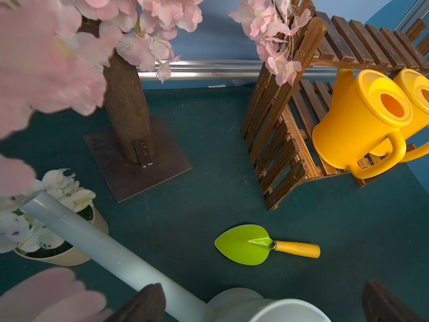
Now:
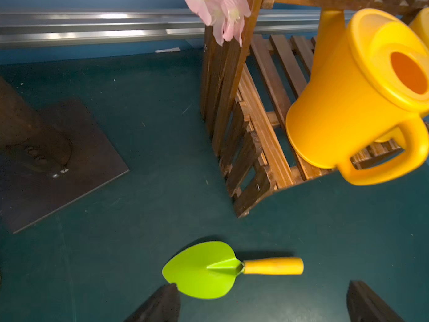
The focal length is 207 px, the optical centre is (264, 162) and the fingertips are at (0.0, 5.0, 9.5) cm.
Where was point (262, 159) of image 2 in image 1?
[298, 157]
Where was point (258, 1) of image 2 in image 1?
[306, 64]
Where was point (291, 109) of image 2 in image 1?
[315, 128]
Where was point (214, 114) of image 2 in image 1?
[256, 132]
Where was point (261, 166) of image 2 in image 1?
[298, 160]
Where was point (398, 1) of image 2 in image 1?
[386, 65]
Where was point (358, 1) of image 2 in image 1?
[361, 64]
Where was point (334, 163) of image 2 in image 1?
[346, 164]
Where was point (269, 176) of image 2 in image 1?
[304, 166]
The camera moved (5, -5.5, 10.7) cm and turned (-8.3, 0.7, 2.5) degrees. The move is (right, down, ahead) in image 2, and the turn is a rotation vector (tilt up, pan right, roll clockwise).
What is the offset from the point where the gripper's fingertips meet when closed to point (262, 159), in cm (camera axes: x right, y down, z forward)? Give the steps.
Match in image 1: (298, 157)
Lens distortion: small
Corrected for the turn = (298, 157) rotated by (8.3, -0.7, -2.5) degrees = (295, 125)
Parallax in y = 125 - 159 = -34 px
Pixels from centre = 125 - 162 = -37 px
Depth = (focal length · move down - pixels from centre · move ahead) / parallax = (207 · (-5.5) - (-37) · 10.7) / (-34) = (-1138.5 - (-395.9)) / (-34) = -742.6 / (-34) = 21.8 cm
Right of the camera = (x - centre x) · depth / focal length = (262 - 264) · 21.8 / 207 = -0.2 cm
Down from the camera = (y - centre y) · depth / focal length = (159 - 162) · 21.8 / 207 = -0.3 cm
Offset = (right, down, depth) - fingertips = (-0.2, -0.3, 21.8) - (0.0, 5.0, 9.5) = (-0.2, -5.3, 12.3) cm
Is that point where the fingertips would close? no
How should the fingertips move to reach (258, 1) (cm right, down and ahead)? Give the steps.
Match in image 1: (306, 64)
Lens distortion: small
Corrected for the turn = (306, 64) rotated by (8.3, -0.7, -2.5) degrees = (302, 23)
Parallax in x = 302 - 258 = 44 px
Pixels from centre = 302 - 264 = 38 px
Depth = (focal length · move right - pixels from centre · move ahead) / parallax = (207 · 5 - 38 · 10.7) / 44 = (1035 - 406.6) / 44 = 628.4 / 44 = 14.3 cm
Right of the camera ≈ -0.4 cm
Down from the camera ≈ -10.4 cm
Offset = (right, down, depth) - fingertips = (-0.4, -10.4, 14.3) - (0.0, 5.0, 9.5) = (-0.4, -15.4, 4.8) cm
Is that point where the fingertips would close? no
